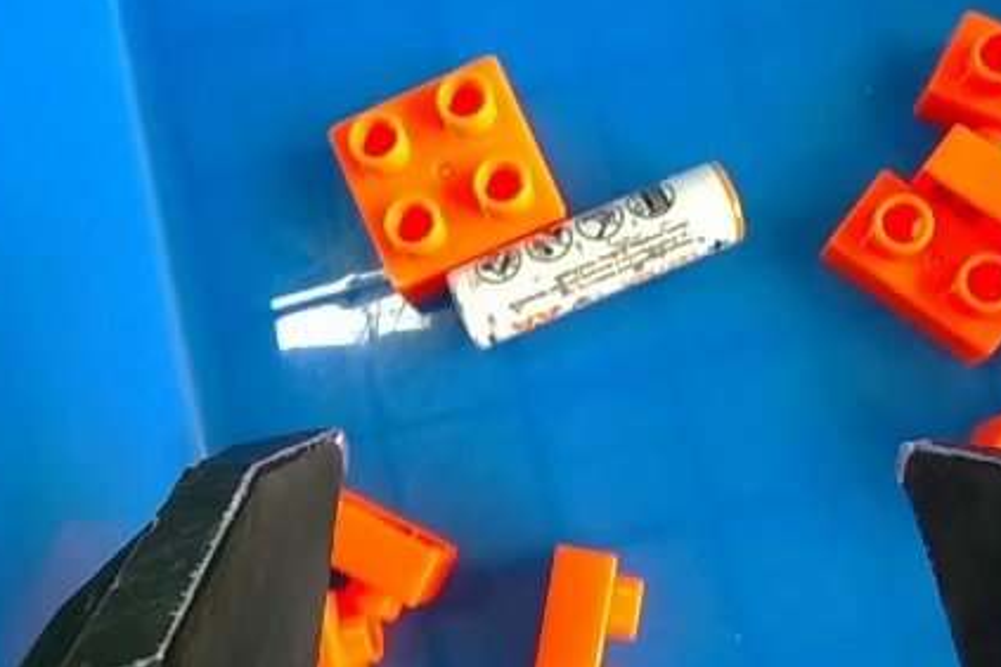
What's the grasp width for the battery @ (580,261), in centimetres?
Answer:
1.3
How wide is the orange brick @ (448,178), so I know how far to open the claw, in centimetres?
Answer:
2.9
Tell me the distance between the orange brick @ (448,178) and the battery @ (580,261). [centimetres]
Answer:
2.5
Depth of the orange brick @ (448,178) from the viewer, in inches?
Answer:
5.7
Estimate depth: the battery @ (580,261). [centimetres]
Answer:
14.3
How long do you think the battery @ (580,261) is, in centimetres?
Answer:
4.7
